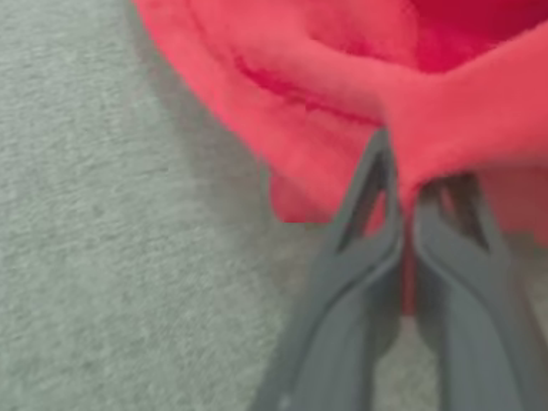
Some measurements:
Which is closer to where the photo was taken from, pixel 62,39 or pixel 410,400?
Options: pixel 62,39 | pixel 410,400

pixel 410,400

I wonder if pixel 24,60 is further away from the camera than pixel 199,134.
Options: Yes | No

Yes

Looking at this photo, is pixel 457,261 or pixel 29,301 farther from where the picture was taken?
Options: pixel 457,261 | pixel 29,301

pixel 29,301

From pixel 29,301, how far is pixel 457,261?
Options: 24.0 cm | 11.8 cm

11.8 cm

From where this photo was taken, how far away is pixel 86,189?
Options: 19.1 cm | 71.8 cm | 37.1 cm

19.1 cm

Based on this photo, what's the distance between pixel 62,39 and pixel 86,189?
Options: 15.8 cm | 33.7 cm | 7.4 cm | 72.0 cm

7.4 cm

